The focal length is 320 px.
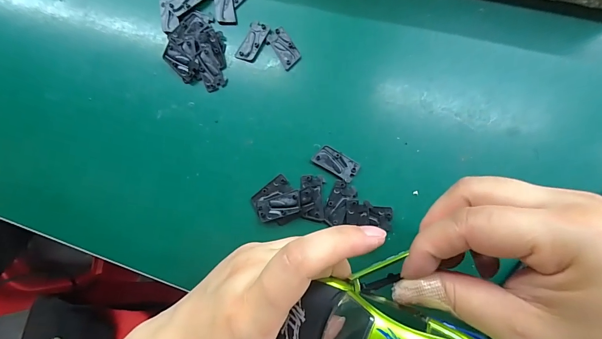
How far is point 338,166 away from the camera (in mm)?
247

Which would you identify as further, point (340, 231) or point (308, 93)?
point (308, 93)

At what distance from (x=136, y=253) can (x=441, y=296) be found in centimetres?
23.3

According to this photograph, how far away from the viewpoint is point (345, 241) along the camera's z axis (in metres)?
0.143

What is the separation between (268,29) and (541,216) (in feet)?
0.745

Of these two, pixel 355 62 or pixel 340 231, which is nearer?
pixel 340 231

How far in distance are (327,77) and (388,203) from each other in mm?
109

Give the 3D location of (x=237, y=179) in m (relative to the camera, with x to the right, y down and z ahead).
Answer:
(-0.050, 0.008, 0.257)

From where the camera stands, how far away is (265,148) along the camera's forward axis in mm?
256

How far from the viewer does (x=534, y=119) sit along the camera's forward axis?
0.763 ft

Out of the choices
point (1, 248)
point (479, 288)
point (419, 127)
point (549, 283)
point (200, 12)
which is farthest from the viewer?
point (1, 248)

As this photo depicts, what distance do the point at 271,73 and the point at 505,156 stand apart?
0.608 ft

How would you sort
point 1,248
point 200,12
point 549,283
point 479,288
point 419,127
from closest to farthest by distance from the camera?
point 549,283, point 479,288, point 419,127, point 200,12, point 1,248

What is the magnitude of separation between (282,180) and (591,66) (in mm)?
240

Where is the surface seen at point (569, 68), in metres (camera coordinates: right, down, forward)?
(0.197, -0.074, 0.237)

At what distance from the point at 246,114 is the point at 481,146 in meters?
0.178

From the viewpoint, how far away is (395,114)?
249 millimetres

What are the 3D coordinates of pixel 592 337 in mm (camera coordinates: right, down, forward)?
(104, 60, 116)

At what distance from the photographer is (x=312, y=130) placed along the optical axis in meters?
0.256

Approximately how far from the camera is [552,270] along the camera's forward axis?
12.1 cm

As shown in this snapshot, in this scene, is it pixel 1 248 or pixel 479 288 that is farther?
pixel 1 248

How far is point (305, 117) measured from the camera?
0.843 ft

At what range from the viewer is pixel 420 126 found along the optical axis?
9.61 inches
